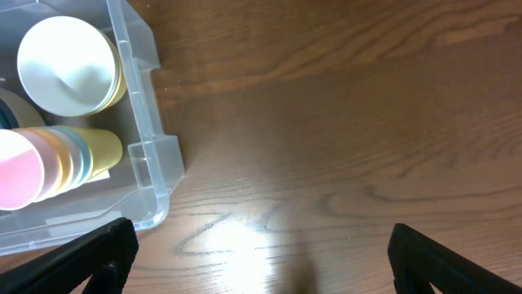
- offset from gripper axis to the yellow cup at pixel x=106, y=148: 203 mm left, then 76 mm down
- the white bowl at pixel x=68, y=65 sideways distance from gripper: 253 mm left
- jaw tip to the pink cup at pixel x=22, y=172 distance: 264 mm
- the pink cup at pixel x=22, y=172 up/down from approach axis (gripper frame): 52 mm down
